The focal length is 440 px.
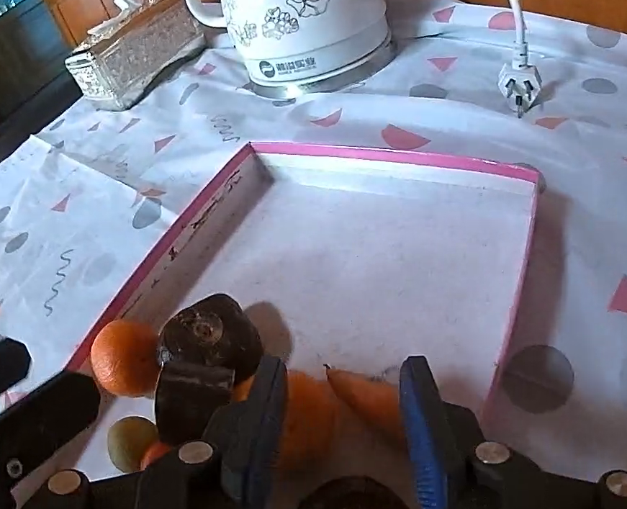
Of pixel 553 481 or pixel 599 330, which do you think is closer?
pixel 553 481

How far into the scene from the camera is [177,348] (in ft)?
0.612

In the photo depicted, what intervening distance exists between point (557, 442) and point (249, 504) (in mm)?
131

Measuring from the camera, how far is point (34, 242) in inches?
14.22

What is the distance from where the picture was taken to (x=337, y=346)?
0.651 ft

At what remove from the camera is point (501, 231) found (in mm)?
212

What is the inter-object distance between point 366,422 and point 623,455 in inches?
4.23

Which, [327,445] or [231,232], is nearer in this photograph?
[327,445]

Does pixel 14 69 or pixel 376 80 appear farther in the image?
pixel 14 69

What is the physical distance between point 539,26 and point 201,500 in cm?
40.3

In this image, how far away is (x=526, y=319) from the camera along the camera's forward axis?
0.588ft

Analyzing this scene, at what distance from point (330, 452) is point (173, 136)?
1.114ft

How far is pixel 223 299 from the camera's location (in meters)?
0.208

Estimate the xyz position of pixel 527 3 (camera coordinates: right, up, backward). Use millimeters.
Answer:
(202, 242, -339)

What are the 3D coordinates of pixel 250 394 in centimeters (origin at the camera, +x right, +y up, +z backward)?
(-1.5, -3.3, -10.0)

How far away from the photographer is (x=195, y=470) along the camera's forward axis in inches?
2.85

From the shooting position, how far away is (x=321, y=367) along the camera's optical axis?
0.634 ft
